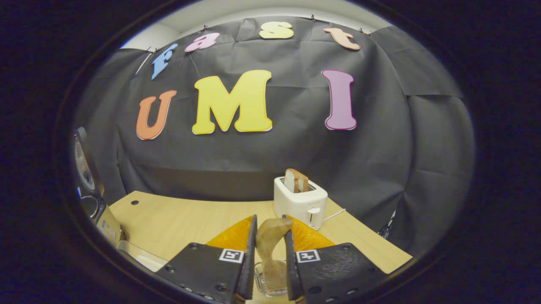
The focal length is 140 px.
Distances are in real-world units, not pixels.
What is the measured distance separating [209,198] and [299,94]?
662 mm

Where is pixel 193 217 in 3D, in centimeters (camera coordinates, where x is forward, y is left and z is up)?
(45.2, 29.6, -23.5)

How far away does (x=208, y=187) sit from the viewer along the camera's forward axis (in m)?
0.59

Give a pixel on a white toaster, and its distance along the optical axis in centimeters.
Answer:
[301,202], 33.0 centimeters

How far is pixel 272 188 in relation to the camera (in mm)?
596

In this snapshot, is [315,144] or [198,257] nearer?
[198,257]

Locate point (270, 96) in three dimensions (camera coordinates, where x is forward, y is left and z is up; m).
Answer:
(0.503, -0.008, 0.314)

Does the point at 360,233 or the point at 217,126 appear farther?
the point at 217,126

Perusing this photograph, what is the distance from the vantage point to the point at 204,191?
59.3cm

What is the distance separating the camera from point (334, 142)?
0.54m

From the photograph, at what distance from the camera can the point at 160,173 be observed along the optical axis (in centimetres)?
56.5

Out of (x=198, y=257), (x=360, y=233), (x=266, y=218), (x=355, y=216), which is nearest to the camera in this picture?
(x=198, y=257)

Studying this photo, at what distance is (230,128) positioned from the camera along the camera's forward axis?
0.54 metres

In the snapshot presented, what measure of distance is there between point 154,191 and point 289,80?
969 mm

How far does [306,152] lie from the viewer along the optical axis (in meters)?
0.55

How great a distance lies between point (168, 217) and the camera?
0.41 meters

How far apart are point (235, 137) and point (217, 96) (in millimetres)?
234

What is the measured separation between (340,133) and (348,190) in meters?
0.32
